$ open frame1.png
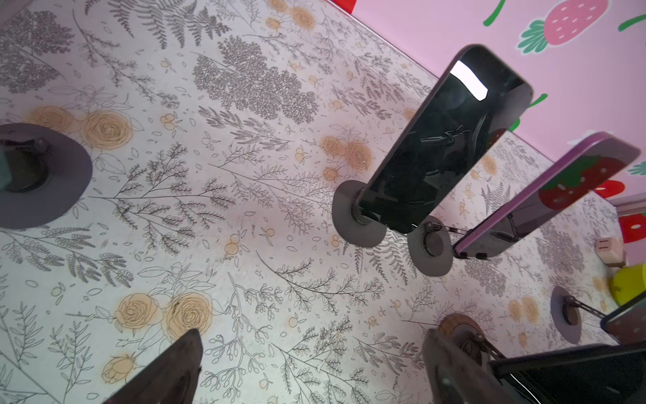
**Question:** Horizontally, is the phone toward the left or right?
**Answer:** right

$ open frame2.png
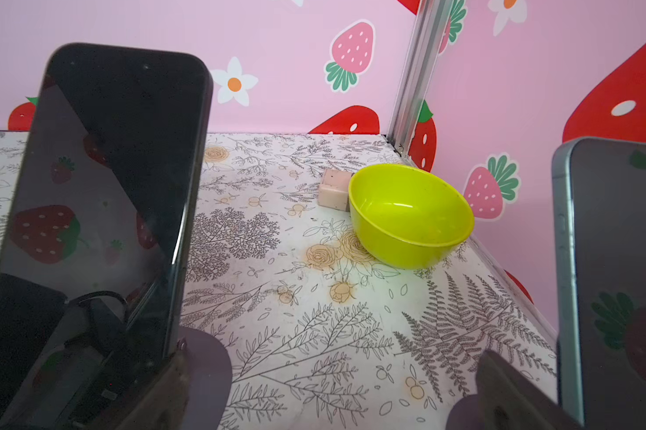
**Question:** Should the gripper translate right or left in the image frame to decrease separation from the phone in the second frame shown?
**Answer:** left

